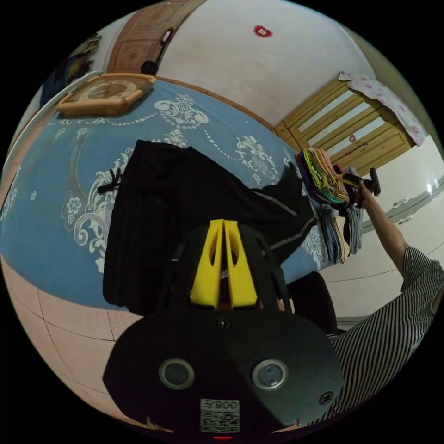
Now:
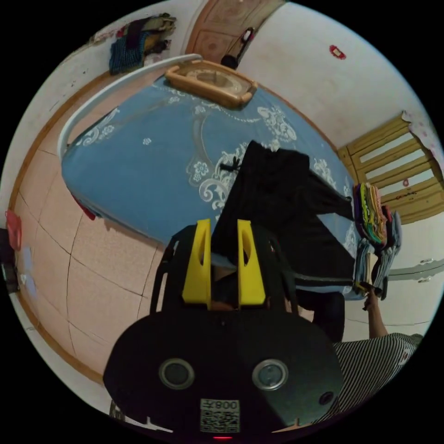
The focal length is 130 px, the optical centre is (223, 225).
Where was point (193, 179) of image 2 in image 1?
[67, 223]
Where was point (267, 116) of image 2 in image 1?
[167, 108]
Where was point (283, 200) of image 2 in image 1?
[184, 204]
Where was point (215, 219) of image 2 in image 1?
[96, 264]
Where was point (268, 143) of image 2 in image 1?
[163, 137]
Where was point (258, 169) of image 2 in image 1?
[138, 177]
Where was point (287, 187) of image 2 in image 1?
[189, 184]
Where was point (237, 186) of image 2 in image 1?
[113, 210]
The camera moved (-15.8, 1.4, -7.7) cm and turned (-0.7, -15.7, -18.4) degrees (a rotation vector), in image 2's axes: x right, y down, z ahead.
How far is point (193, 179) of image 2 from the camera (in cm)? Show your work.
Same point in image 1: (67, 223)
Lens distortion: too large to triangulate
Estimated depth: about 27.7 cm
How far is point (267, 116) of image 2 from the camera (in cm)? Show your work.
Same point in image 1: (167, 108)
Lens distortion: too large to triangulate
Estimated depth: about 42.2 cm
